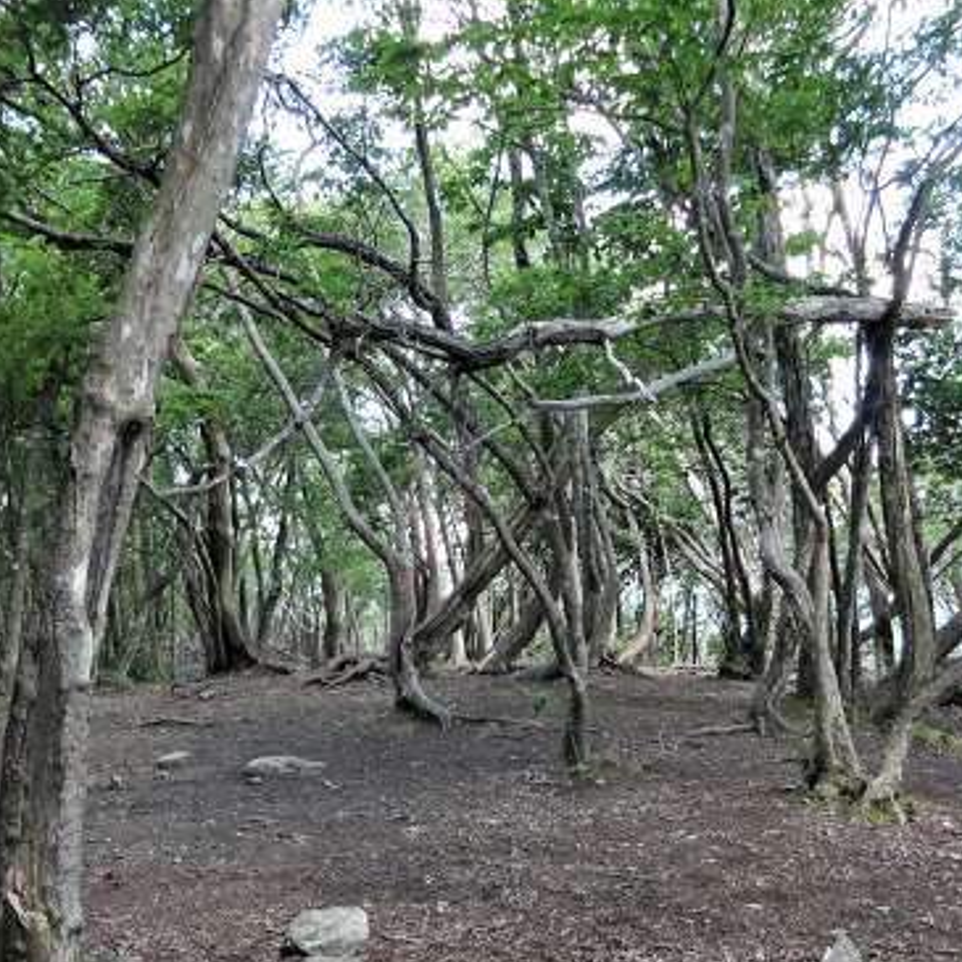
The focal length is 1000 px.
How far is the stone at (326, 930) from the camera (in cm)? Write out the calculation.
Opposite edges: (283, 934), (371, 929)
Actual size ≈ 36.7 cm
Size in the image = sqrt((371 - 283)^2 + (934 - 929)^2) = 88 px
Distance = focal length * actual size / size in the image = 1000 * 36.7 / 88 = 417.0 cm
